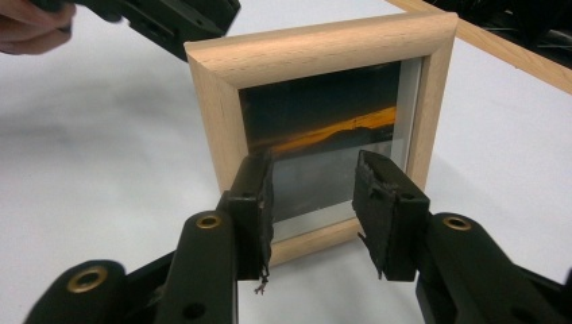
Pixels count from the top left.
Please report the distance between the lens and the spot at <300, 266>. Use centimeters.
I'd estimate 17.9 cm.
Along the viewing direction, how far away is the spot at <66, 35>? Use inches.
The spot at <66, 35> sits about 7.2 in away.
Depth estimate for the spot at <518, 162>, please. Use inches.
Close to 9.3 in.
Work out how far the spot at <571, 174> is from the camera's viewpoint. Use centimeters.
It's about 23.1 cm away.
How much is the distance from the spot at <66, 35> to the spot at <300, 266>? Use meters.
Approximately 0.206 m.
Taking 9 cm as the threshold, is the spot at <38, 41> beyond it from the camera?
Yes
